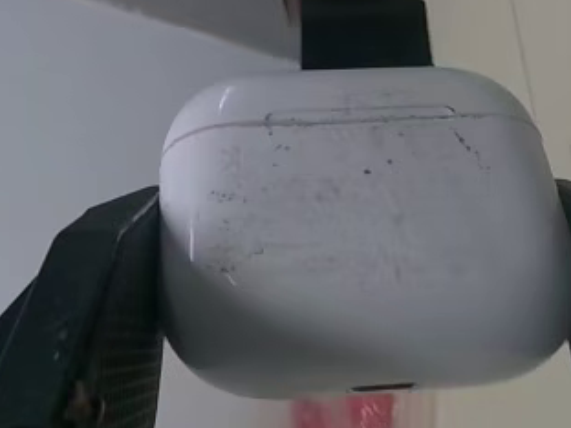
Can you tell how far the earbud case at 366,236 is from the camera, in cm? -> 8.6 centimeters
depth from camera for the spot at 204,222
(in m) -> 0.088 meters
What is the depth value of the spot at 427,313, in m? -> 0.085 meters
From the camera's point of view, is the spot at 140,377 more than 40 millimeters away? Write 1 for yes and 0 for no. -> 1
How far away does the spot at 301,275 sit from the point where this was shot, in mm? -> 85 millimeters
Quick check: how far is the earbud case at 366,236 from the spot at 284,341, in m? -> 0.016 meters
